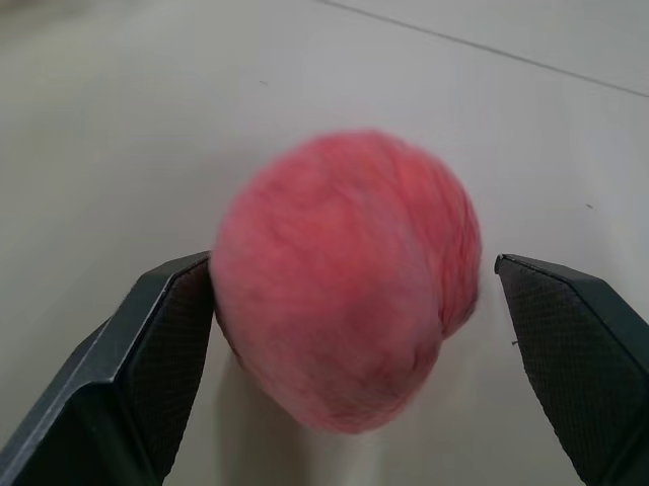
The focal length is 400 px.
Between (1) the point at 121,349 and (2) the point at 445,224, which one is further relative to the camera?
(2) the point at 445,224

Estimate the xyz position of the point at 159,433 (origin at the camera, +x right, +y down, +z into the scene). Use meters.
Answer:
(-0.026, 0.032, 0.065)

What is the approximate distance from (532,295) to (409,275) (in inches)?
1.21

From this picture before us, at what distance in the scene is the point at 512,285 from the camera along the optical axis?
0.298 feet

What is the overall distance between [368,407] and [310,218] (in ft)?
0.123

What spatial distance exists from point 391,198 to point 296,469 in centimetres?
7.0

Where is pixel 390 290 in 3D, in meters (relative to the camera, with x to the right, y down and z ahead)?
(0.013, 0.008, 0.071)

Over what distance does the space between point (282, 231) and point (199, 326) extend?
2.7 centimetres

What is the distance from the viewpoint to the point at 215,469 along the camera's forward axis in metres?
0.094

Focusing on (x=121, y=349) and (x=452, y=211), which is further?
(x=452, y=211)

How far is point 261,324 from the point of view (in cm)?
7.2

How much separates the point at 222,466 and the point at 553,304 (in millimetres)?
82

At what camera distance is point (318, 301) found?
6.9cm

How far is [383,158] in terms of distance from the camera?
0.084 m

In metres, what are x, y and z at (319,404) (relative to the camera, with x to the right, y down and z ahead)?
(0.000, 0.030, 0.073)

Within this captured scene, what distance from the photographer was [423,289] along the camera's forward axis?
7.5 cm

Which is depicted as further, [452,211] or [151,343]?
[452,211]

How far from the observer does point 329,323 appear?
69 mm

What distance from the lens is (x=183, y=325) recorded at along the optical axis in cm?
7.4

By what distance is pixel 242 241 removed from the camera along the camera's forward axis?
7.7cm
